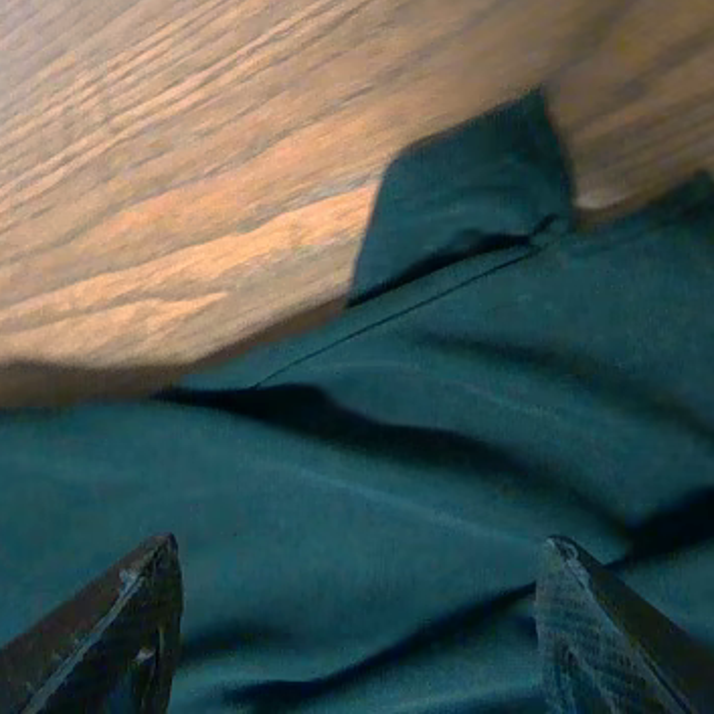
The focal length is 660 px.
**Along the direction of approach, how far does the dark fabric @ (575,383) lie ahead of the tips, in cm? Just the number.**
11.5

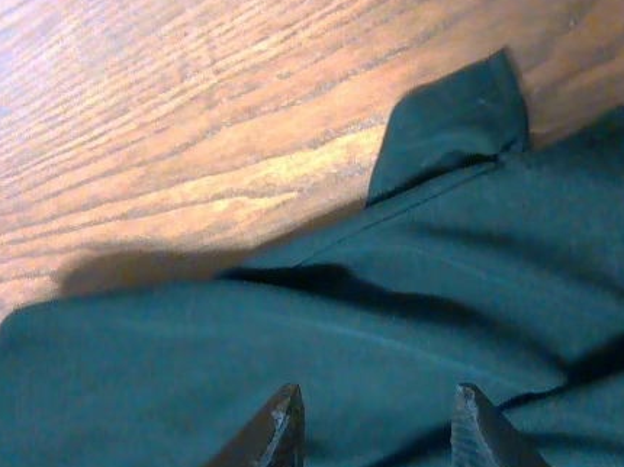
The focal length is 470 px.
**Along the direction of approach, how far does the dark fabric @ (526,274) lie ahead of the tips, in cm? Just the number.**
11.1

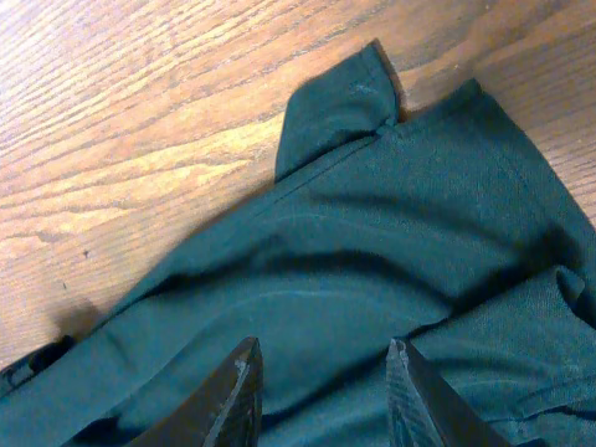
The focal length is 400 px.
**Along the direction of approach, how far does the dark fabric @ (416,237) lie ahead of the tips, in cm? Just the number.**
11.8

